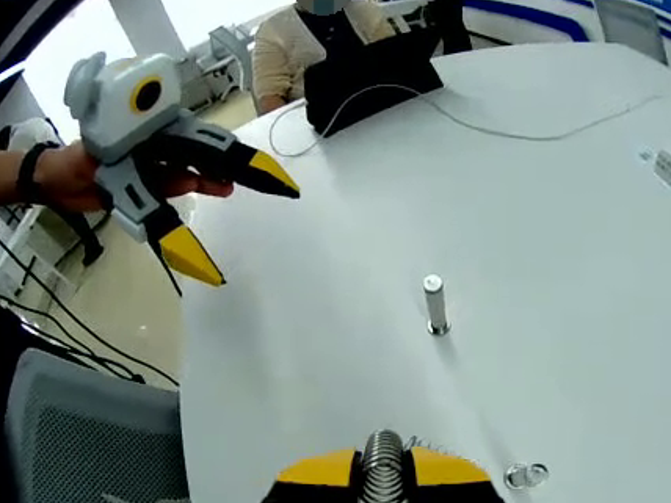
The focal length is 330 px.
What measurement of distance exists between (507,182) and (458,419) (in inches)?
9.48

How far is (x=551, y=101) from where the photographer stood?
0.391 m

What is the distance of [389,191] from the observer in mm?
347

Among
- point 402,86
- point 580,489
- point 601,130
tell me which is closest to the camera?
point 580,489

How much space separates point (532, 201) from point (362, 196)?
6.97 inches

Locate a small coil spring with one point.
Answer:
[378,469]

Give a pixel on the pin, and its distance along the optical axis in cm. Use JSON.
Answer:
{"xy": [435, 301], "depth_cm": 19.3}

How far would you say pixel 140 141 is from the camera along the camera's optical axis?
0.684 feet

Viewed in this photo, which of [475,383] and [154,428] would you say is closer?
[475,383]

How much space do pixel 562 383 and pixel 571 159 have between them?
0.268m

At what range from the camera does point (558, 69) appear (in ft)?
1.534

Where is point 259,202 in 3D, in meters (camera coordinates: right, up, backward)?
(-0.099, 0.064, -0.417)

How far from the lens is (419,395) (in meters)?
0.202

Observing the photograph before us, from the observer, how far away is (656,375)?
138 mm

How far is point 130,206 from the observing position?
0.621 feet

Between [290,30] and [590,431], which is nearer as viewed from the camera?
[590,431]

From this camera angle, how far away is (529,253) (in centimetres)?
24.3

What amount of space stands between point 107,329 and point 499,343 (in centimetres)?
226.6

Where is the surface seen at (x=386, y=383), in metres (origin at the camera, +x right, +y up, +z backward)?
(0.034, -0.092, -0.216)
